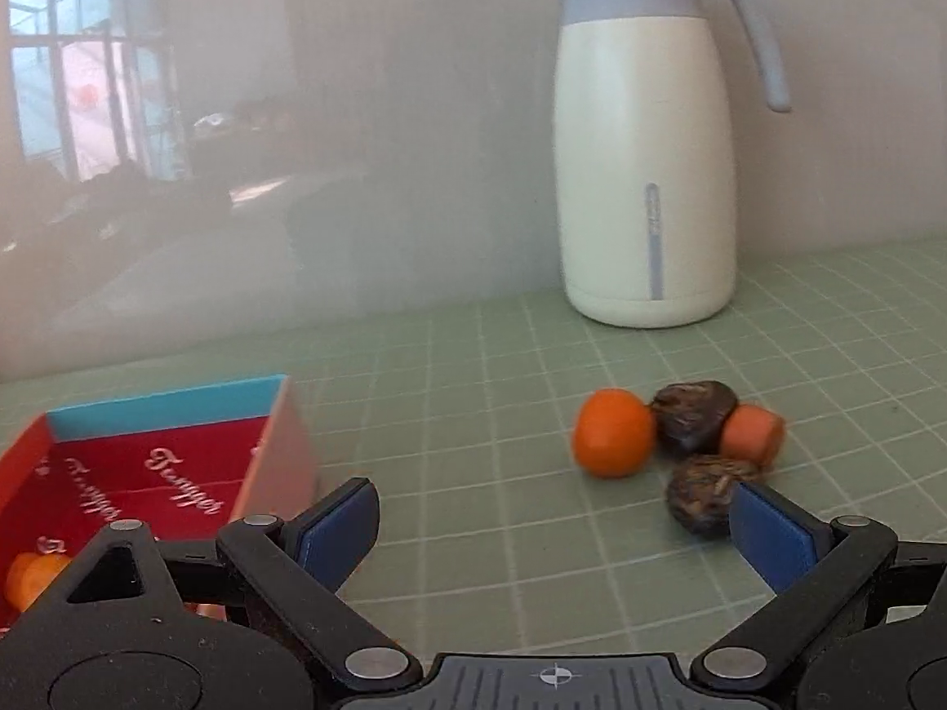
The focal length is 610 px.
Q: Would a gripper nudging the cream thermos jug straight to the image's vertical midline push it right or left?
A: left
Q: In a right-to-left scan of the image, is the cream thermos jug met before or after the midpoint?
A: before
